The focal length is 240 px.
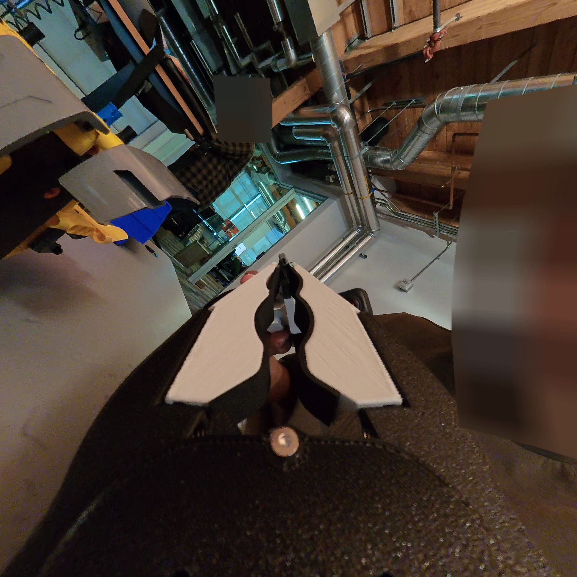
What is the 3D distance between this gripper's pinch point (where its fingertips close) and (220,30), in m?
4.838

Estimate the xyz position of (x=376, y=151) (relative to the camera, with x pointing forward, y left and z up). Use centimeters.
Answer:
(255.2, -93.0, 144.9)

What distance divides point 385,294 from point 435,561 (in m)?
3.177

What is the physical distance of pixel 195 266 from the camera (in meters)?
4.890

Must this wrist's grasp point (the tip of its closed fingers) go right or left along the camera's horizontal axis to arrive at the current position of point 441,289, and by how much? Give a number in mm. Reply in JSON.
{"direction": "right", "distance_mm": 1734}

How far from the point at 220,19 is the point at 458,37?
10.359 feet

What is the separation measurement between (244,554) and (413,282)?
3274mm

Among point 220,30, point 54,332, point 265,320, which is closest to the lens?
point 265,320

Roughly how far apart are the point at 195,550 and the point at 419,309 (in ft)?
10.030

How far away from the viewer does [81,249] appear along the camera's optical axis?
281mm

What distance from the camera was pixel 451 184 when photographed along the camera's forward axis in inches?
96.16

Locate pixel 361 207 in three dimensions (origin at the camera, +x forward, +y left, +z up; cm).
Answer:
(308.5, -92.9, 103.2)

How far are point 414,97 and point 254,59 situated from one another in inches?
87.73

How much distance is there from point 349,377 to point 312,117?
10.241 feet

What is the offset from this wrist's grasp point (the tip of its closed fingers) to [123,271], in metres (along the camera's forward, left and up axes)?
(0.178, 0.225, 0.009)

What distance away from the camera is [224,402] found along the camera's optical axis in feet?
0.211

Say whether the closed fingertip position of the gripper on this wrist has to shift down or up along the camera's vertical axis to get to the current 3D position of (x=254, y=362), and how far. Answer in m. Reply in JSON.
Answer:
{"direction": "down", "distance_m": 0.037}

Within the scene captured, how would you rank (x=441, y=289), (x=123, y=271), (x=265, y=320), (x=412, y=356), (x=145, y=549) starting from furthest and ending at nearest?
(x=441, y=289) → (x=123, y=271) → (x=265, y=320) → (x=412, y=356) → (x=145, y=549)

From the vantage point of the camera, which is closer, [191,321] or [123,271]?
[191,321]

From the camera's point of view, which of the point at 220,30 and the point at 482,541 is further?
the point at 220,30

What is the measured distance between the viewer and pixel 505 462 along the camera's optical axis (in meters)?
0.221

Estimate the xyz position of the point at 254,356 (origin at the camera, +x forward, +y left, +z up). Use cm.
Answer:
(7.6, 1.1, -2.1)

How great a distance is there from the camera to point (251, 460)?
4.9 cm

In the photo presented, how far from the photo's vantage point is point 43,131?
0.079 metres

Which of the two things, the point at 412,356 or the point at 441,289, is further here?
the point at 441,289

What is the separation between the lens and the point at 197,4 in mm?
3667

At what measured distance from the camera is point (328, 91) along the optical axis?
2.377 m
